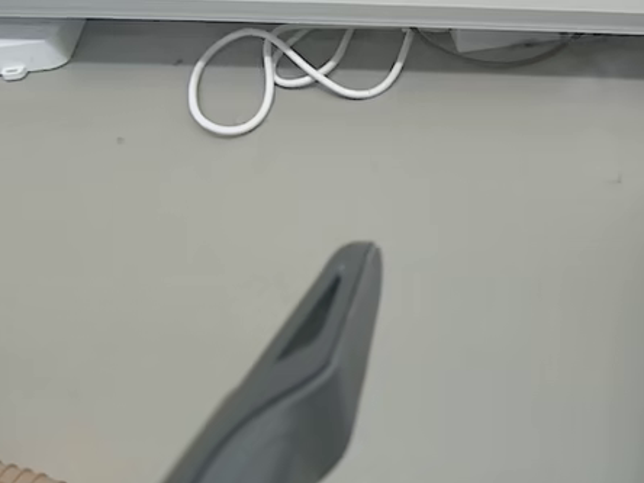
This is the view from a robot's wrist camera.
Checking: how far is the spot at (493, 234) from my camera right now? Round it.

53 cm.

What's the distance from my viewpoint to the spot at (285, 151)? Round it.

64 cm.

I want to know how far the spot at (6, 60) is from the camera. Round it.

78 cm.

Does the spot at (432, 12) sit beyond the 80 cm mark from the camera?

No.

What's the z-distance of the spot at (228, 443) from the camera? Round it.

8 cm.

depth of the spot at (81, 405)
Round it.

50 cm.

What depth does the camera see the spot at (19, 48) at? Round it.

77 cm.

how far away is the spot at (81, 405) from the spot at (493, 234)
Round it.

30 cm.

